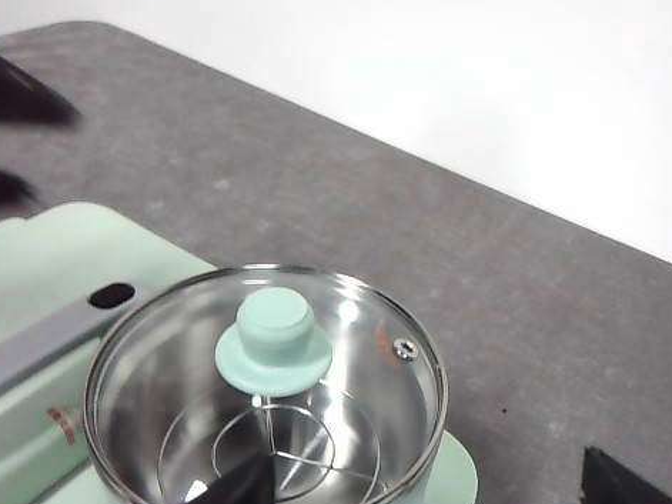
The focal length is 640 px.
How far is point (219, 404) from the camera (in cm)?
31.5
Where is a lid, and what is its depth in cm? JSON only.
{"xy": [297, 363], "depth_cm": 27.0}
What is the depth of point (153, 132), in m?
0.716
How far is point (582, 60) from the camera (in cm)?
61.9
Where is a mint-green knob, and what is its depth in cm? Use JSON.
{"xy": [271, 351], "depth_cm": 26.1}
